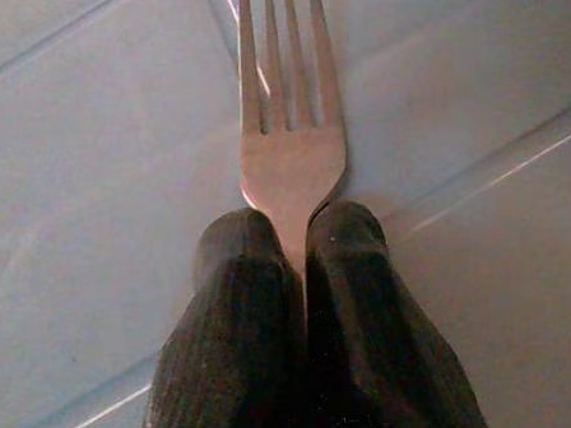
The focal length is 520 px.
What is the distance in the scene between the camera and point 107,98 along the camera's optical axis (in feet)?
0.421

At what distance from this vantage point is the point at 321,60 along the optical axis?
0.405ft

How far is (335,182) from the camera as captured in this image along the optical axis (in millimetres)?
111

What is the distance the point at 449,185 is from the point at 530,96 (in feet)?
0.084

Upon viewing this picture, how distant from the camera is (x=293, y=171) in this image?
11.3 centimetres

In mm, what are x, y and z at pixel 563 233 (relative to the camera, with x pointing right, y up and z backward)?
(50, -4, -97)

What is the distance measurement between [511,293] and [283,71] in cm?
7.0

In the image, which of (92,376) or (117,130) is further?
(117,130)

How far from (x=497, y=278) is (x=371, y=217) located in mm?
25

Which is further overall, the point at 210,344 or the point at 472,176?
the point at 472,176

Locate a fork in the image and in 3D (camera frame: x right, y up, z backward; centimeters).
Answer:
(286, 133), at (0.0, 1.8, -11.7)

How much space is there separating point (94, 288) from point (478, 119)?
0.089m

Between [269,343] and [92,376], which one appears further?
[92,376]

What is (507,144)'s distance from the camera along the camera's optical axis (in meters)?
0.107

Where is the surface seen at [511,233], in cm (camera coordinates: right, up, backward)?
(4.2, -0.4, -9.9)

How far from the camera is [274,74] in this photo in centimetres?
12.4

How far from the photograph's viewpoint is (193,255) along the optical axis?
103 millimetres

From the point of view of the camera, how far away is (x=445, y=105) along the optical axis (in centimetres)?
11.4
